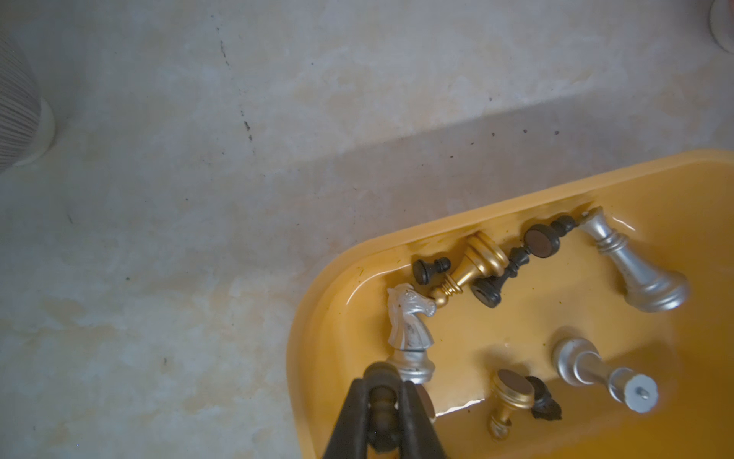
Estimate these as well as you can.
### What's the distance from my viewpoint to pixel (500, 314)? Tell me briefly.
Estimated at 6.7 inches.

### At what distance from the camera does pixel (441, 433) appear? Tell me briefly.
Looks like 6.5 inches.

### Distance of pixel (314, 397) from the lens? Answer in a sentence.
That's 4.7 inches.

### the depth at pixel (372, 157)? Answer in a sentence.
Pixel (372, 157) sits about 6.8 inches away.

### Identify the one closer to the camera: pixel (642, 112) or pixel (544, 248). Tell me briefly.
Pixel (544, 248), it seems.

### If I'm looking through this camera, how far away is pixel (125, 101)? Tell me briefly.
Depth: 6.6 inches.

